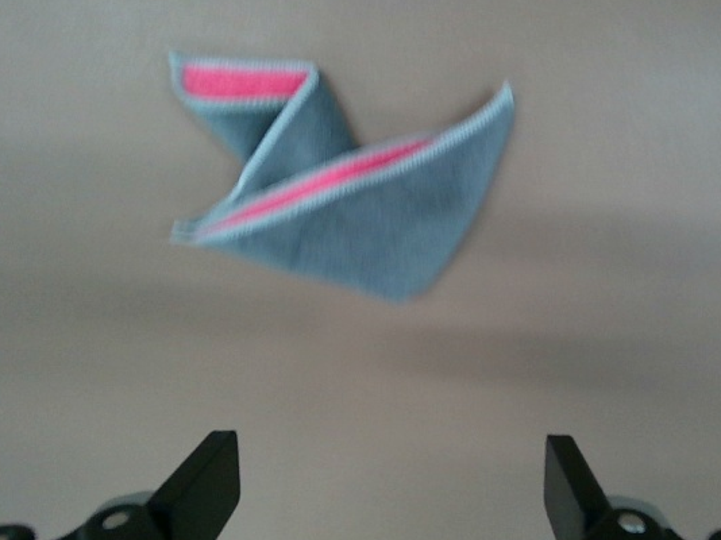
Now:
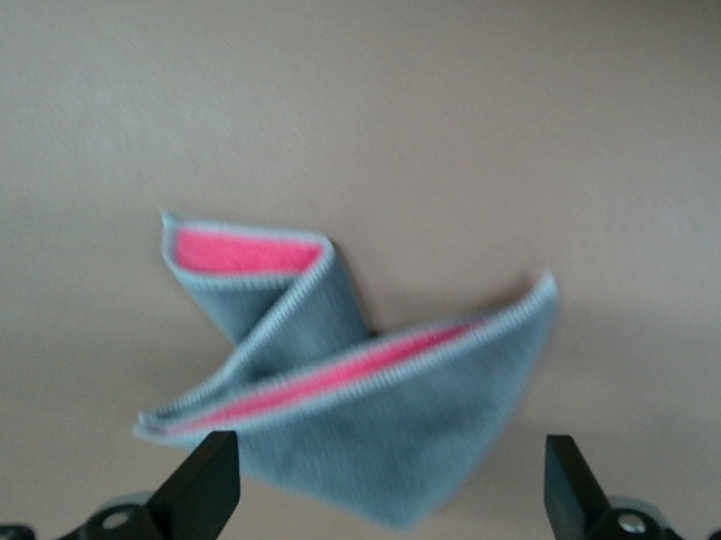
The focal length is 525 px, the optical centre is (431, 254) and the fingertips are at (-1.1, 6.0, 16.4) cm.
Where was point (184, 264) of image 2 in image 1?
[192, 94]
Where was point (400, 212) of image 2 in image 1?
[373, 38]
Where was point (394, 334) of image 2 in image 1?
[377, 142]
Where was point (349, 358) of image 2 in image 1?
[340, 162]
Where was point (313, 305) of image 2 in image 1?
[305, 121]
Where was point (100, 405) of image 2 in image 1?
[140, 221]
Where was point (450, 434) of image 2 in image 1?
[428, 221]
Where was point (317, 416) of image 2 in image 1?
[317, 211]
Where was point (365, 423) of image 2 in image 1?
[356, 214]
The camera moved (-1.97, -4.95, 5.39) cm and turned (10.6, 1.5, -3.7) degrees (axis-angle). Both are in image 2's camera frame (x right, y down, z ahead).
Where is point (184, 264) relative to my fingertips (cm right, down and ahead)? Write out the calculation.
Match in image 1: (192, 94)
Lens distortion: small
Corrected for the turn = (192, 94) rotated by (-10.6, -1.5, 3.7) degrees = (193, 179)
Disparity in y = 179 − 264 = -85 px
Pixels from centre = 179 − 254 = -75 px
Depth = (focal length × move down − pixels from centre × move ahead) / disparity = (525 × (-4.95) − (-75) × 5.39) / (-85) = (-2598.75 − (-404.25)) / (-85) = -2194.5 / (-85) = 25.8 cm
Right of the camera = (x − centre x) × depth / focal length = (184 − 431) × 25.8 / 525 = -12.1 cm
Down from the camera = (y − centre y) × depth / focal length = (264 − 254) × 25.8 / 525 = 0.5 cm
From the fingertips = (right, down, depth) − fingertips = (-12.1, 0.5, 25.8) − (-1.1, 6.0, 16.4) = (-11.0, -5.5, 9.4) cm
Between the fingers? no
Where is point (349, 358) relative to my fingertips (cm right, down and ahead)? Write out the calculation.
Match in image 1: (340, 162)
Lens distortion: small
Corrected for the turn = (340, 162) rotated by (-10.6, -1.5, 3.7) degrees = (330, 254)
Disparity in y = 254 − 358 = -104 px
Pixels from centre = 254 − 254 = 0 px
Depth = (focal length × move down − pixels from centre × move ahead) / disparity = (525 × (-4.95) − 0 × 5.39) / (-104) = (-2598.75 − 0) / (-104) = -2598.75 / (-104) = 25.0 cm
Right of the camera = (x − centre x) × depth / focal length = (349 − 431) × 25.0 / 525 = -3.9 cm
Down from the camera = (y − centre y) × depth / focal length = (358 − 254) × 25.0 / 525 = 5.0 cm
From the fingertips = (right, down, depth) − fingertips = (-3.9, 5.0, 25.0) − (-1.1, 6.0, 16.4) = (-2.8, -1.0, 8.6) cm
Between the fingers? no
